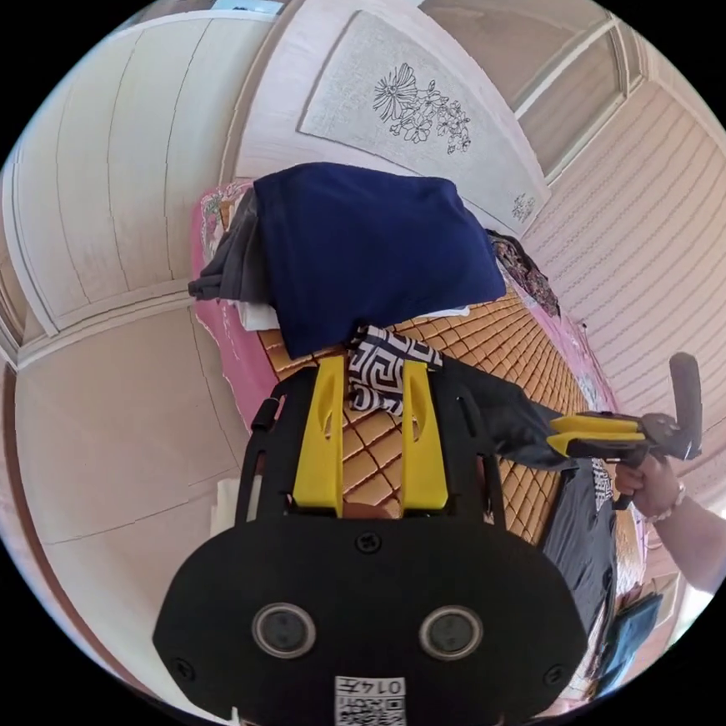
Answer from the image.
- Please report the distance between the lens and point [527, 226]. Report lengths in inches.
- 52.5 inches
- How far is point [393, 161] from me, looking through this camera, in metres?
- 0.550 metres
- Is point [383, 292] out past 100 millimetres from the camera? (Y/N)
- Y
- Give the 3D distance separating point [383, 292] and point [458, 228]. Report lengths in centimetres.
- 15.9 centimetres
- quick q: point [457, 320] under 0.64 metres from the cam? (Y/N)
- Y
